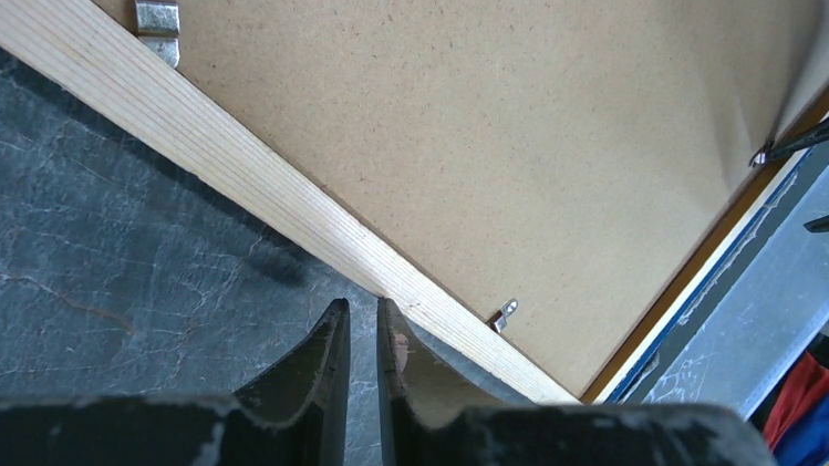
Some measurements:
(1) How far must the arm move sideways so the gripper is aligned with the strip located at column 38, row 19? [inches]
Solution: 2.0 in left or so.
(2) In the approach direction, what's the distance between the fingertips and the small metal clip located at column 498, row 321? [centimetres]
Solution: Roughly 2.3 cm ahead of the tips.
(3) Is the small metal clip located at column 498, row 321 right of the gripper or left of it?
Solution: Going by the photo, right.
